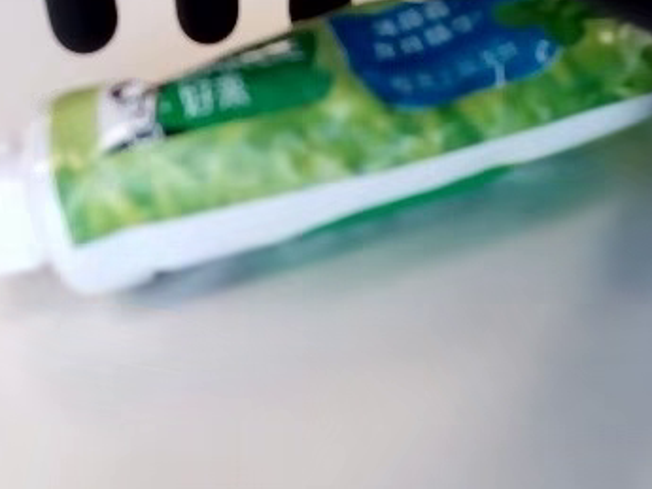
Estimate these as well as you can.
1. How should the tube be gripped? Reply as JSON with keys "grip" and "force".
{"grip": "across the middle of the body", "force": "gentle, to avoid squeezing out the contents"}
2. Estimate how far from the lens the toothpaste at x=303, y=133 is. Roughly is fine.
about 89mm
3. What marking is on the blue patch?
Blurry, pale lettering
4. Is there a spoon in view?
No, there is no spoon in view.
